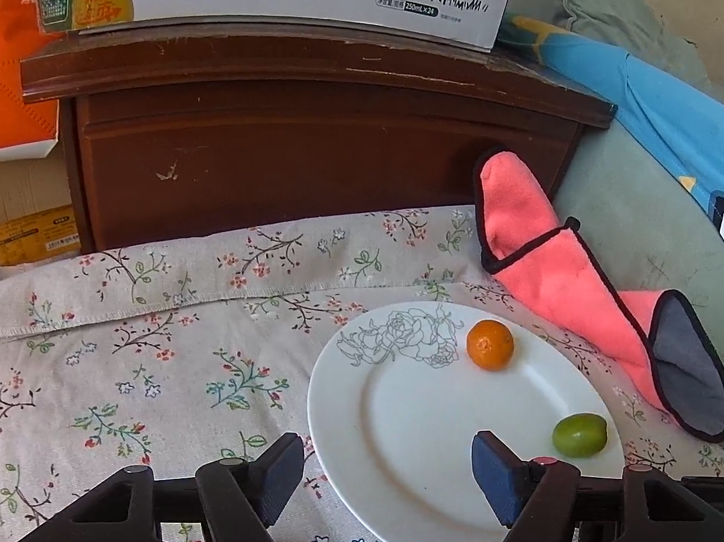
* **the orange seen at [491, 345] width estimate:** 0.034 metres.
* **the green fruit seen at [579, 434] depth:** 0.242 metres.
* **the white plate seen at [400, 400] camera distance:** 0.260 metres.
